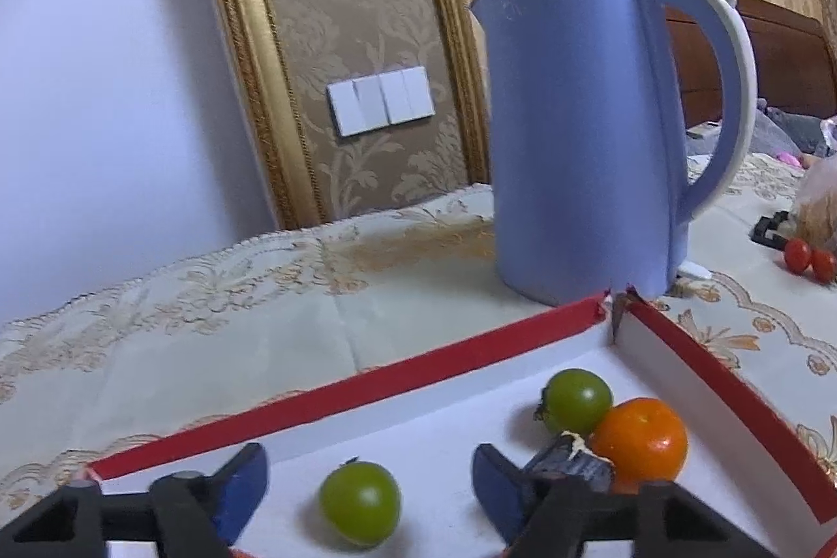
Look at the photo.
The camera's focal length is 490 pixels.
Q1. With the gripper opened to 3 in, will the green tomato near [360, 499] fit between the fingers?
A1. yep

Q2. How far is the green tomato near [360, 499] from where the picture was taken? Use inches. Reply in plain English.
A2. From the lens, the green tomato near [360, 499] is about 7.3 in away.

